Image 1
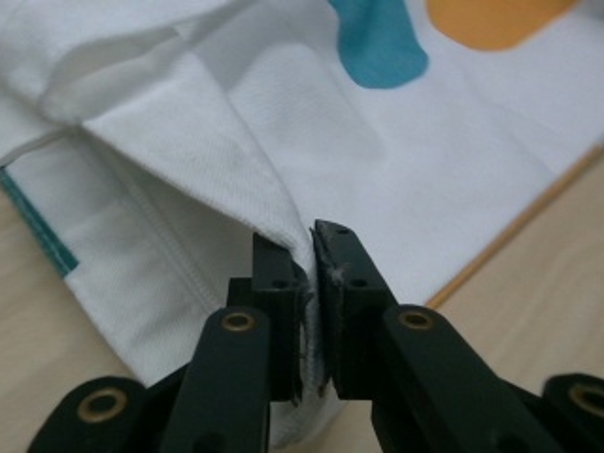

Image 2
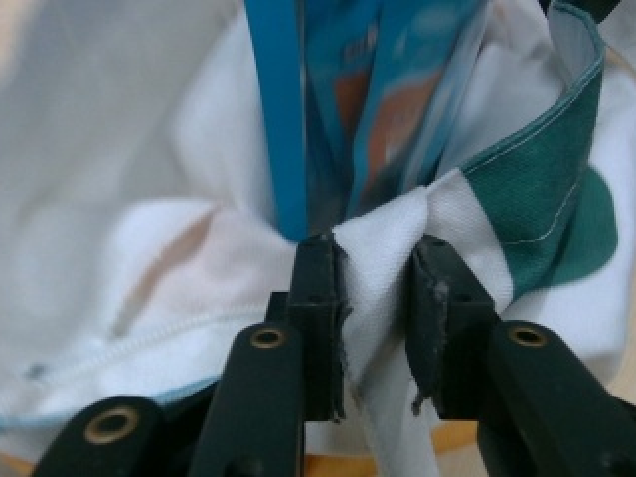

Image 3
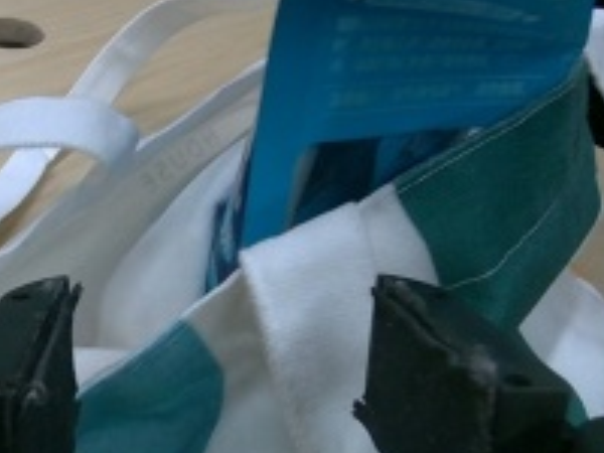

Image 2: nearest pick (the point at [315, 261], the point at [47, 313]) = point at [315, 261]
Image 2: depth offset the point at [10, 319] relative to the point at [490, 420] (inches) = 4.0
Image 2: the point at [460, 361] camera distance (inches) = 2.8
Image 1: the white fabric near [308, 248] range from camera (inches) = 3.7
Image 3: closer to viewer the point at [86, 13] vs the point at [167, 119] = point at [167, 119]
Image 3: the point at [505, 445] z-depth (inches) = 3.0
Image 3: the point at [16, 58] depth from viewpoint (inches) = 16.5
